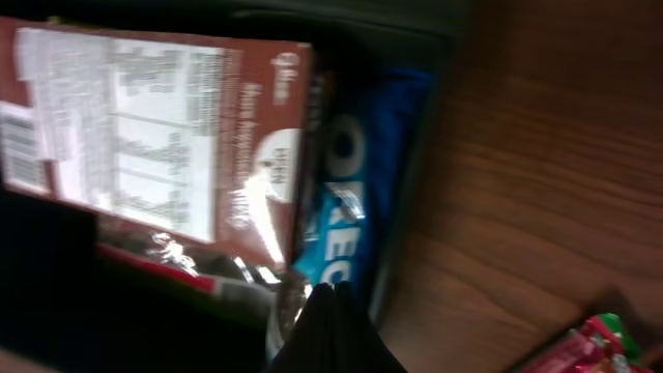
Which is nearest the camera out of the blue packet at [350, 197] and the brown carton at [155, 123]?
=> The brown carton
From this vantage point, how far off is the spot at [368, 103] in inches?
=> 6.0 inches
Straight-line distance, the brown carton at [155, 123] to the blue packet at [350, 197] in inches?
=> 3.4 inches
Please report the distance between the lens and the spot at [597, 126]. Report lengths in inches.
=> 6.6 inches
Give me the range from the camera to the spot at [511, 318]. Report lengths in inches.
=> 7.3 inches
What depth does the camera see the spot at [278, 132] at in inches?
=> 4.2 inches
